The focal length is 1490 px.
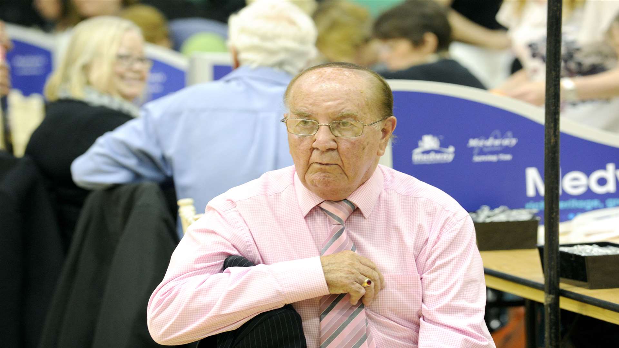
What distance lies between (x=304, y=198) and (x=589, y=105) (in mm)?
3744

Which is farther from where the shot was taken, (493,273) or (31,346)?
(31,346)

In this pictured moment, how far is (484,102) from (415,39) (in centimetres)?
261

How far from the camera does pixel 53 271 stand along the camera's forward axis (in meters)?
5.92

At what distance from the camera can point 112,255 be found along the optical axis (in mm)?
4762

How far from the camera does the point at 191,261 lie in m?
3.29

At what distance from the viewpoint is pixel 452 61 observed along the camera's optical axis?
7.08 m

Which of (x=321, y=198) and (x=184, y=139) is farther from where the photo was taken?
(x=184, y=139)

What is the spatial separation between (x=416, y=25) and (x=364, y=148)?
176 inches

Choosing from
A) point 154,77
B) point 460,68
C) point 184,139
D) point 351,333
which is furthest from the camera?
point 154,77

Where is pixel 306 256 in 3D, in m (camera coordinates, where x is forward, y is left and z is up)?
(3.37, 0.01, -0.19)

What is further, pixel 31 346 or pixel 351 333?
pixel 31 346

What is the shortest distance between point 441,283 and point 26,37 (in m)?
7.98

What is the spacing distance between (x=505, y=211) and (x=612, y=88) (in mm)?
1412

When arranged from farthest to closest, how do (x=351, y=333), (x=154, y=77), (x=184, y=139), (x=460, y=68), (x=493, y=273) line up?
(x=154, y=77) > (x=460, y=68) > (x=184, y=139) > (x=493, y=273) > (x=351, y=333)

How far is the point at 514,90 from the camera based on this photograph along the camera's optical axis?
19.3 feet

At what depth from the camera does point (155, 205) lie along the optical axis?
4.44 metres

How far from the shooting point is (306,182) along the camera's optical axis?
3373 mm

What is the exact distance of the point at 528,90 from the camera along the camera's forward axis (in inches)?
223

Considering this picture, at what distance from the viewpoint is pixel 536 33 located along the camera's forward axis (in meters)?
7.48

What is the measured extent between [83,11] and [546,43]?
8.05m

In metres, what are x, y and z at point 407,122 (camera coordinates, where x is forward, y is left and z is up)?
(5.02, -0.33, 0.17)

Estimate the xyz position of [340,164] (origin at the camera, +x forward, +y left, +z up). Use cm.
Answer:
(329, -7, 2)
